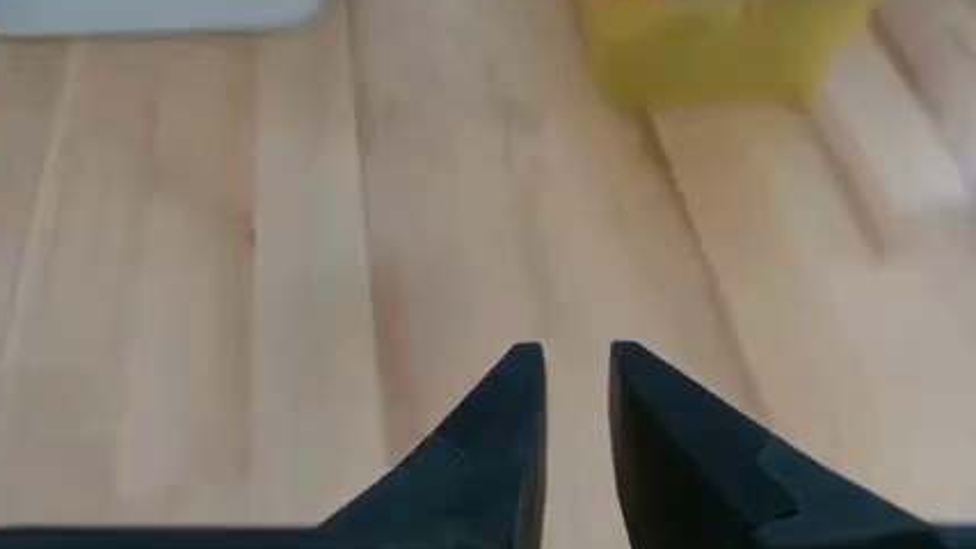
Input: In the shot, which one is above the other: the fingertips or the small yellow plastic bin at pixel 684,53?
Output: The small yellow plastic bin at pixel 684,53
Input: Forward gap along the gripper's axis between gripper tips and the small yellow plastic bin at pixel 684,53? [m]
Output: 0.237
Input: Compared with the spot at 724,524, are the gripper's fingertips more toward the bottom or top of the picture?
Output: Top
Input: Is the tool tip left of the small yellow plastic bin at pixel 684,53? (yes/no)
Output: Yes
